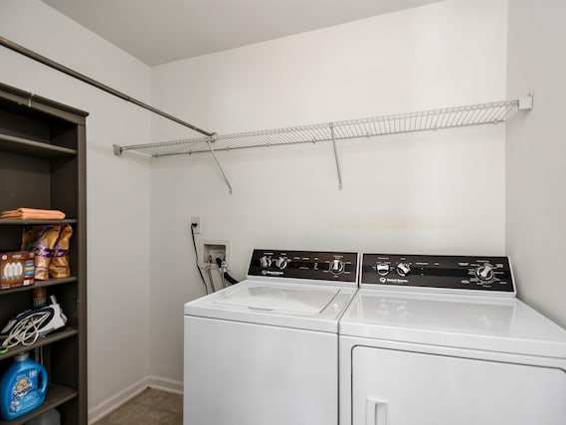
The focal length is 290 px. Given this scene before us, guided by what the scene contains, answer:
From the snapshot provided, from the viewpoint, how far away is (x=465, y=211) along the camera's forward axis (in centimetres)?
166

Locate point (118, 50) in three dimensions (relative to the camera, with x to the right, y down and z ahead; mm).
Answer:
(-1282, -1268, 2264)

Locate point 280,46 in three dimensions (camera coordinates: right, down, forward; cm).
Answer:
(-2, -123, 212)

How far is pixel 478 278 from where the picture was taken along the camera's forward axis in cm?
144

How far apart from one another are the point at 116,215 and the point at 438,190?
2.28 meters

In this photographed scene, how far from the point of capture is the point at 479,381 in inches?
36.5

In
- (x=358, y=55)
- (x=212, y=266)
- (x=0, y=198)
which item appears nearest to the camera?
(x=0, y=198)

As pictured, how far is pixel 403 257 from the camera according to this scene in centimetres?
159

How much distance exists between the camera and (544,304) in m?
1.20

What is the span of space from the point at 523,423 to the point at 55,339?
6.68 feet

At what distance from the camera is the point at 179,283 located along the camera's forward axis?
240 cm

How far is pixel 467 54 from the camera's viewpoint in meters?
1.67

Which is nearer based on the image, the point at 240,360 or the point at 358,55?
the point at 240,360

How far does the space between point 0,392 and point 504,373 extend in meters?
2.17

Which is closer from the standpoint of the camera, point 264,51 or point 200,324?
point 200,324

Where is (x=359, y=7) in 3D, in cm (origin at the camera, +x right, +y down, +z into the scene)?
(48, -129, 179)

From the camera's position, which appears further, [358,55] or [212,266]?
[212,266]

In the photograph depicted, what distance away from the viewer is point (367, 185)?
187 cm

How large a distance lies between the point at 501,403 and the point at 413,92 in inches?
63.9

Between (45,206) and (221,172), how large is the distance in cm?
111

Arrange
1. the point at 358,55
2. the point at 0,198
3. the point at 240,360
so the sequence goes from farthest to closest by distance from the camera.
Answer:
the point at 358,55 > the point at 0,198 > the point at 240,360

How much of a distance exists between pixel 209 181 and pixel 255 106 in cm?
69

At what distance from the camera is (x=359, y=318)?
1.12 meters
